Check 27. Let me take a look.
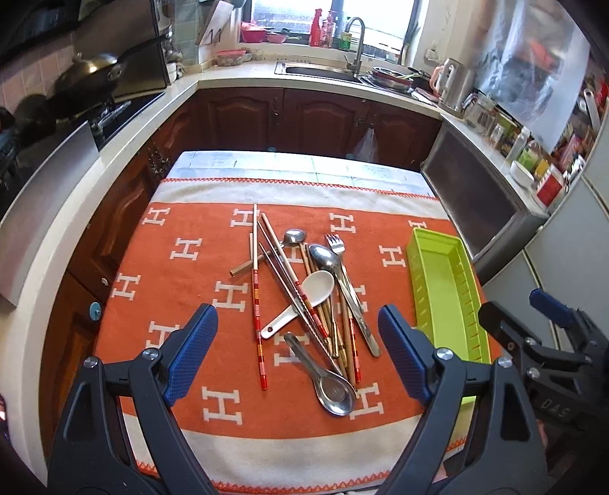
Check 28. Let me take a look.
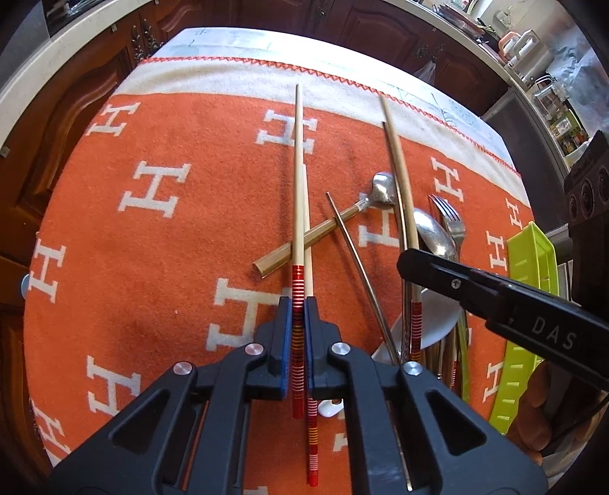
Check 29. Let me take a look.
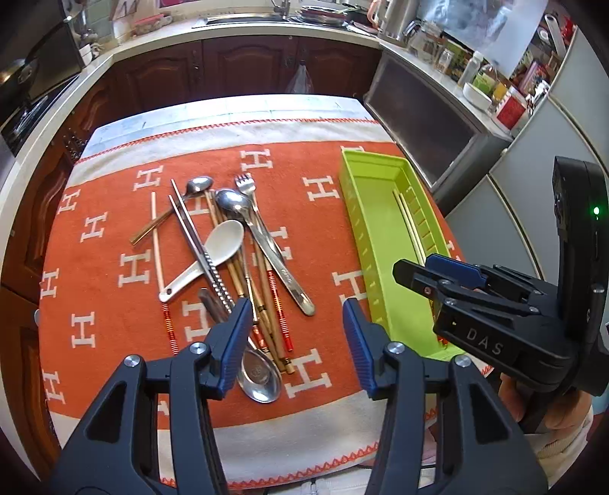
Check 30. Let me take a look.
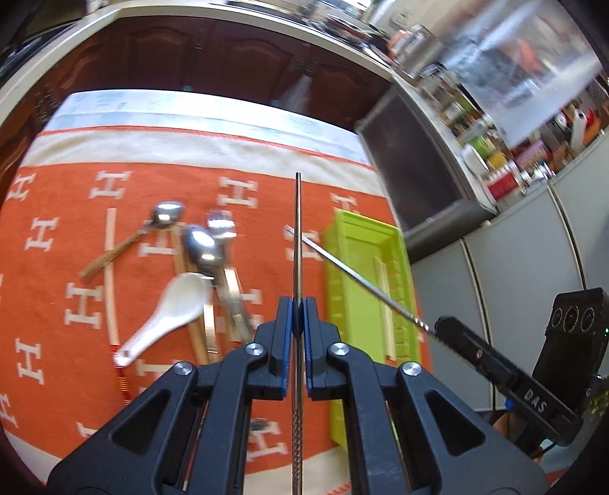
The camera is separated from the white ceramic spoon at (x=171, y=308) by 19 centimeters.
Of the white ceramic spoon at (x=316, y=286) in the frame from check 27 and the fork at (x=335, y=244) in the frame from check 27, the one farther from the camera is the fork.
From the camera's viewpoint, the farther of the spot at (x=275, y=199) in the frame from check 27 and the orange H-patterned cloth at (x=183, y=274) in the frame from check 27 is the spot at (x=275, y=199) in the frame from check 27.
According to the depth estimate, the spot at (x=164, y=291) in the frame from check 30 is 20 centimeters from the camera.
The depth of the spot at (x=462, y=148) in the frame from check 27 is 75 centimeters.
